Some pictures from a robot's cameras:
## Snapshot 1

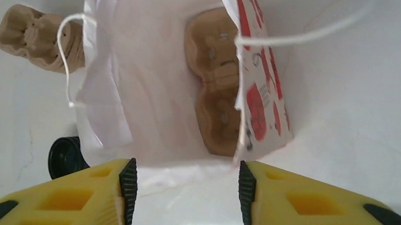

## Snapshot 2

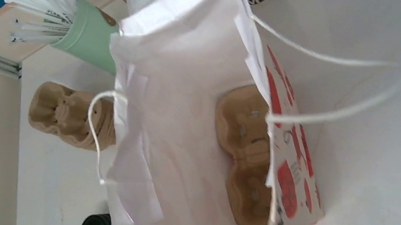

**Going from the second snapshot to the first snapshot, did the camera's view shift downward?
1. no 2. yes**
2. yes

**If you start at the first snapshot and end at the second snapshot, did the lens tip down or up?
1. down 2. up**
2. up

